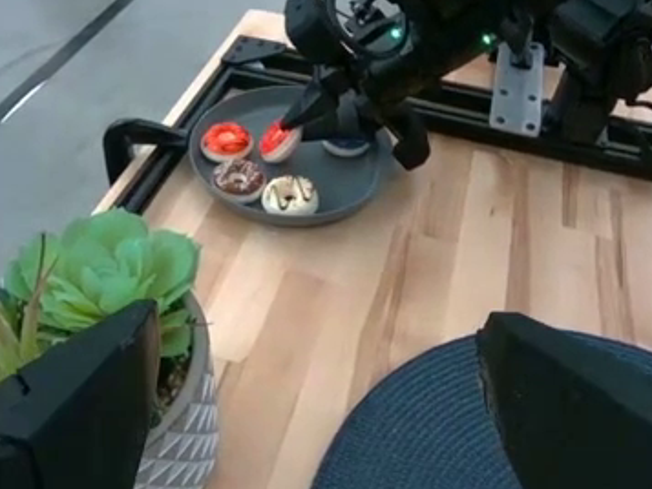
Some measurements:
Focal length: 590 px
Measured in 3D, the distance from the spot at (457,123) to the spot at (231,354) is 348 mm.
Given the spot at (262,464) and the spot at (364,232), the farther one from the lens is the spot at (364,232).
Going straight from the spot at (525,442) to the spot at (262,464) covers 318 mm.
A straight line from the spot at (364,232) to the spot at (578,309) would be 182 mm long.
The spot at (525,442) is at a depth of 94 mm.
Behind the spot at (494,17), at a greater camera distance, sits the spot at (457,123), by 173 mm.
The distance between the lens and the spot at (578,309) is 493 mm.
